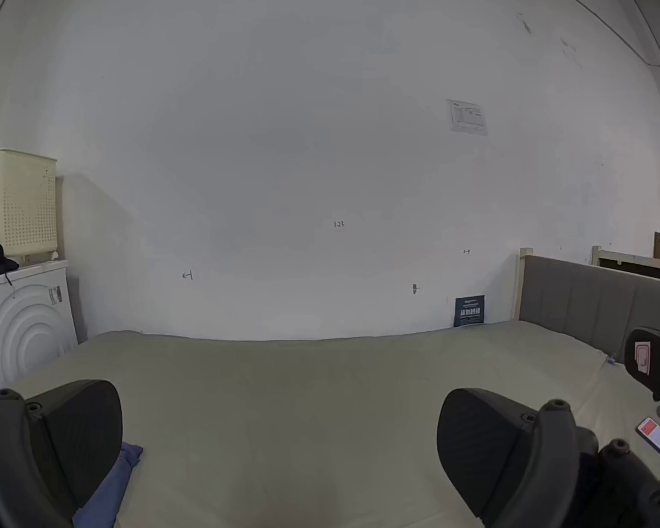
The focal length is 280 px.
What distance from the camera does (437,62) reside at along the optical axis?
1108 mm

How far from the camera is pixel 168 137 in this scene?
991 millimetres

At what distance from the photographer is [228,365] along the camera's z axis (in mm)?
862

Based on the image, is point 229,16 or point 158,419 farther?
point 229,16

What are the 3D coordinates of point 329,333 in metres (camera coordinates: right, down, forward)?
(0.003, 0.298, 1.192)

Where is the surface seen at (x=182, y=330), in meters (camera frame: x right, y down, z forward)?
(-0.638, 0.302, 1.106)

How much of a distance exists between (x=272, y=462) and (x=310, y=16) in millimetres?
1633

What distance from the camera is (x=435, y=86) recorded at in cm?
112.3

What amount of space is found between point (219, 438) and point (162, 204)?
37.42 inches

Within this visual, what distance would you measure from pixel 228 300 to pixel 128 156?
0.796 m

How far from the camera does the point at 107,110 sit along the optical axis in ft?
3.001

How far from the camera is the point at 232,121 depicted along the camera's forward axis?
40.31 inches

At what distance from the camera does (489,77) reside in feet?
3.792

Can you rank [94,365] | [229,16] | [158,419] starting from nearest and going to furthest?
[158,419] < [94,365] < [229,16]

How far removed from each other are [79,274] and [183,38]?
1.264 metres

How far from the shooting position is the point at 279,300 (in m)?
1.146

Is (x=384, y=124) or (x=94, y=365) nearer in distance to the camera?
(x=94, y=365)

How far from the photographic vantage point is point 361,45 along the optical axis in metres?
1.049

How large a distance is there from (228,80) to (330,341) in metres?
1.184

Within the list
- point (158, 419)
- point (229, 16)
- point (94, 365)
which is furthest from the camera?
point (229, 16)

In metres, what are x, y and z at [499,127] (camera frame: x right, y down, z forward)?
(0.895, -0.675, 1.194)

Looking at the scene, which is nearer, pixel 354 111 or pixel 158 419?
pixel 158 419

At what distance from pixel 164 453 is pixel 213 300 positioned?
29.18 inches
